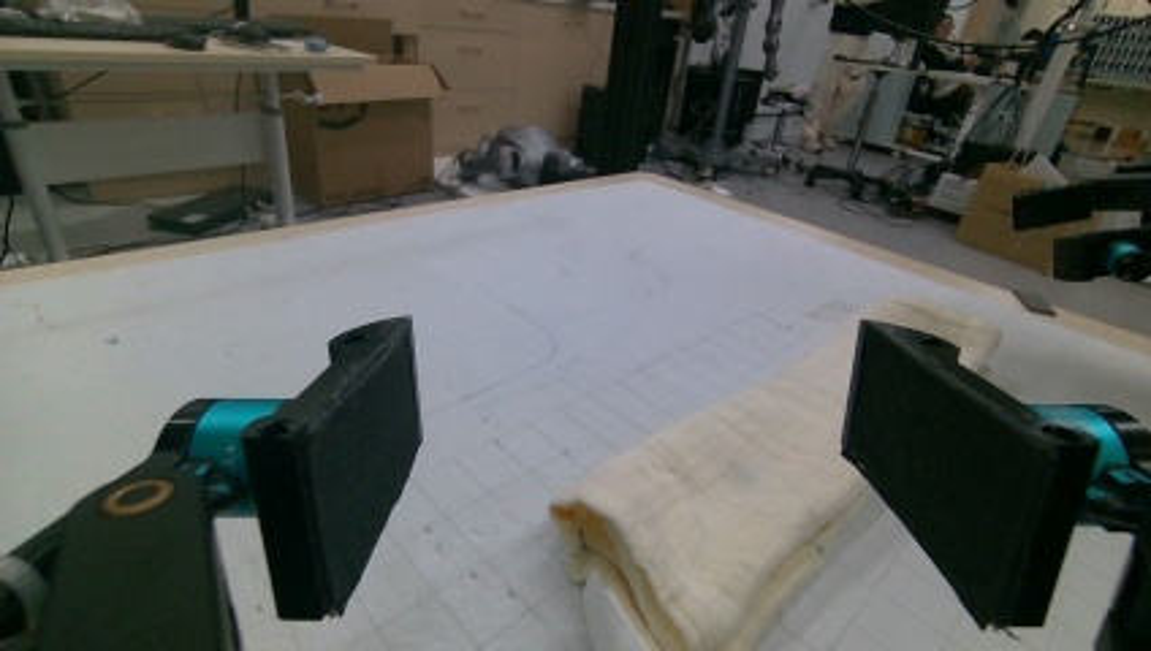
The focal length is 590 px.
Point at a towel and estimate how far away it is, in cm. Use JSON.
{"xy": [701, 522], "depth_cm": 21.0}
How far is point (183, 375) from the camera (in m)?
0.270
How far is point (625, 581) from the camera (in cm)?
18.4
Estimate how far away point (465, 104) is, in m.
2.925
